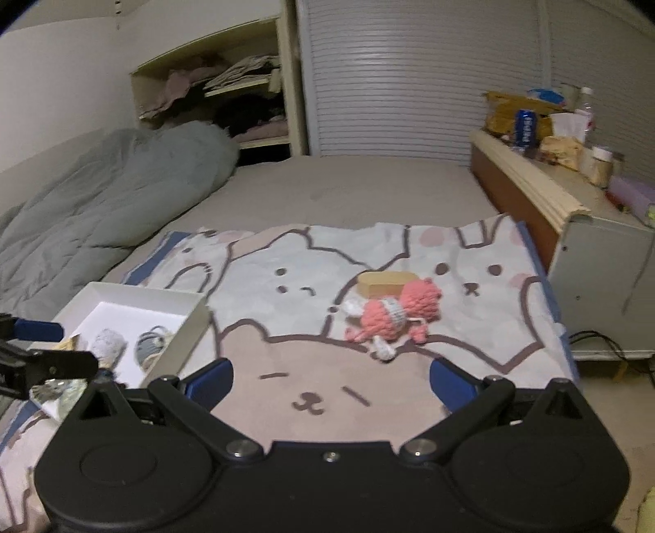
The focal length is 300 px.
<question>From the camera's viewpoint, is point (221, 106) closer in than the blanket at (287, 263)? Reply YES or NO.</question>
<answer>NO.</answer>
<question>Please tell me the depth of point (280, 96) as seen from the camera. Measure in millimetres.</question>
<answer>Point (280, 96) sits about 1229mm away.</answer>
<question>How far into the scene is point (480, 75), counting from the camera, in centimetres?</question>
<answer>Point (480, 75) sits about 79.5cm away.</answer>
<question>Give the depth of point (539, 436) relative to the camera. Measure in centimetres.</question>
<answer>The depth is 5.1cm.</answer>
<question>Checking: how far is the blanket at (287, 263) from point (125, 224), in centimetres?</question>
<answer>roughly 50.1cm</answer>
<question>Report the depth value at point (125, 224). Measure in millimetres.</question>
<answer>About 657mm.</answer>
